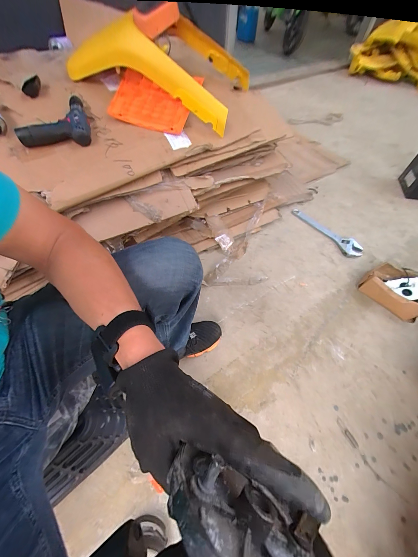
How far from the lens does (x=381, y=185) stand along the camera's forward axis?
1.22 m

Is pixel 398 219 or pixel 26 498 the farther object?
pixel 398 219

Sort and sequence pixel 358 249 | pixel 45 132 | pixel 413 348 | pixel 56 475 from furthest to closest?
pixel 358 249 > pixel 413 348 > pixel 45 132 > pixel 56 475

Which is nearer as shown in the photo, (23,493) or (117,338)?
(117,338)

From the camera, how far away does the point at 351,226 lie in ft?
3.37

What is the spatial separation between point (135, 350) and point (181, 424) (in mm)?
78

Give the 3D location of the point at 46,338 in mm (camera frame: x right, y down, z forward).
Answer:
(-246, 91, 341)

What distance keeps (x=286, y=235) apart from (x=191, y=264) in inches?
30.06

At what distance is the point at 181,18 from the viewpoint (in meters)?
0.79

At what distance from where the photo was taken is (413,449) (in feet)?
1.99

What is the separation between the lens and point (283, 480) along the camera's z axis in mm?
154

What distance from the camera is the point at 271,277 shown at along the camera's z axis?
2.897ft

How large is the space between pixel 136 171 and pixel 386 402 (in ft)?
3.33

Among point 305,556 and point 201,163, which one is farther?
point 201,163

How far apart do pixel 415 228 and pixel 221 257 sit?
94.7 cm

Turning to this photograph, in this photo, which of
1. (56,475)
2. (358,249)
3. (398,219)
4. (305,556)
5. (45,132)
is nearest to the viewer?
(305,556)

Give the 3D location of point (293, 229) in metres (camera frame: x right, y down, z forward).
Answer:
(0.380, -0.221, 1.013)

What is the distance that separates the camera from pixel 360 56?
6.293 feet

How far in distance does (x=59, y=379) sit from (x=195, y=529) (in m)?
0.35

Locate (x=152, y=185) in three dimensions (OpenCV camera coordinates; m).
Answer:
(-0.187, -0.306, 0.741)

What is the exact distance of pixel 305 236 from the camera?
1.00 metres

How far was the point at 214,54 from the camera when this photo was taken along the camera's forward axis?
0.86 m

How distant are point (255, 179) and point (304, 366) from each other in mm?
711
